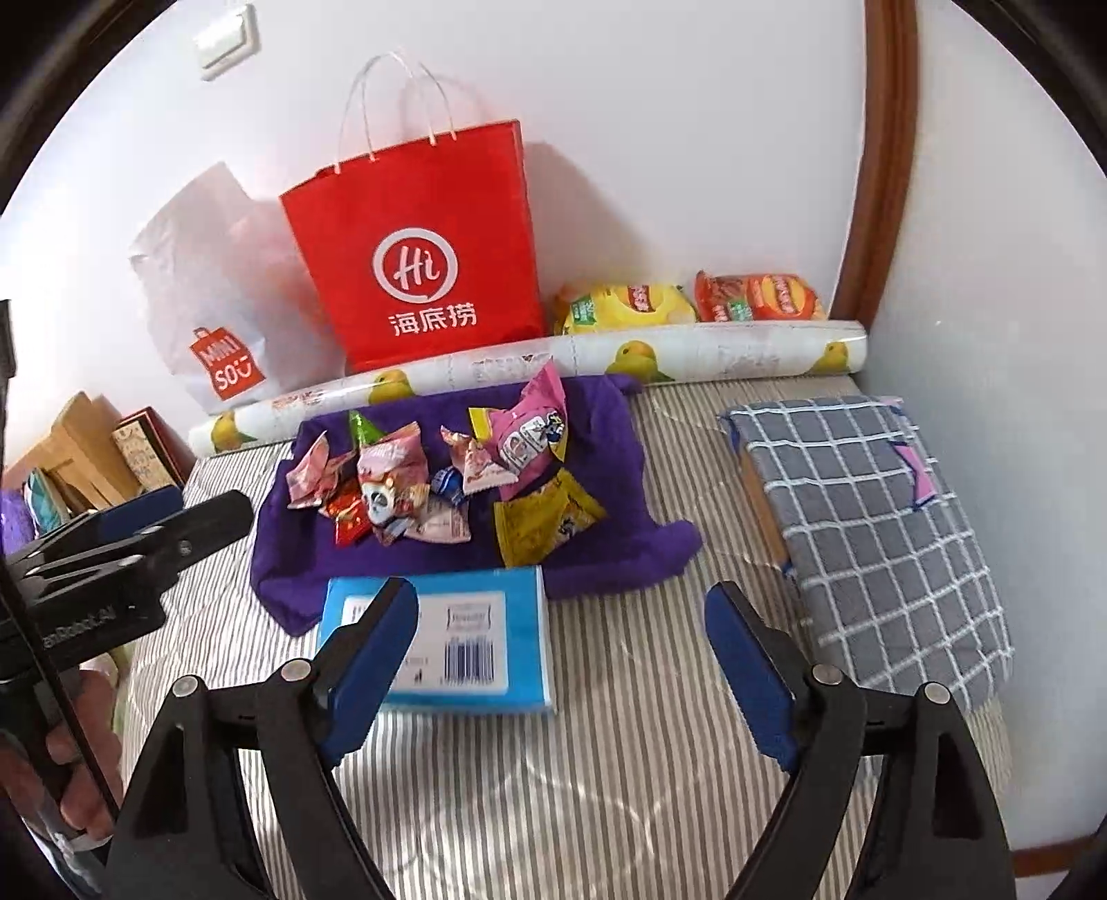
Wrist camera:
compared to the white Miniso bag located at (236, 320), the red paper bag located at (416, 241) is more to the right in this shot.
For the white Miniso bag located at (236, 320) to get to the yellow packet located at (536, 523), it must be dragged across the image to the right.
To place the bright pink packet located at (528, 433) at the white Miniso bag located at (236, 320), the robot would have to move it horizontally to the left in the image.
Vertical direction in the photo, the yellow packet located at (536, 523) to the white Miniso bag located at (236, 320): up.
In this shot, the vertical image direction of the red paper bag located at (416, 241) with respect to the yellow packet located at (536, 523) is up.
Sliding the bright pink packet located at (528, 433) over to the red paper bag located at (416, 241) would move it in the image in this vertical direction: up.
